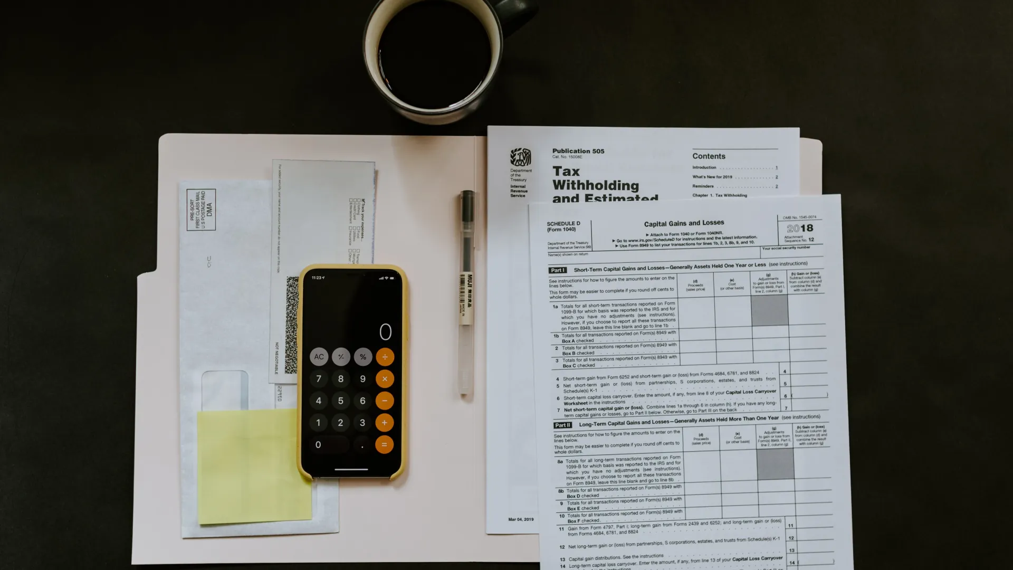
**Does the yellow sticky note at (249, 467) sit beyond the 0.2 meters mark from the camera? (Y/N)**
Y

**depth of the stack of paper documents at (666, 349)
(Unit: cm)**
51 centimeters or so.

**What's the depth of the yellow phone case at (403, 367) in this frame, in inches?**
Depth: 20 inches.

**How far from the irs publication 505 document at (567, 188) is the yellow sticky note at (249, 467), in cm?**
Just about 29 centimeters.

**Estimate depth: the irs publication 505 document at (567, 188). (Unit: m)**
It's roughly 0.51 meters from the lens.

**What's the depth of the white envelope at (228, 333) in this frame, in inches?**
It's about 20 inches away.

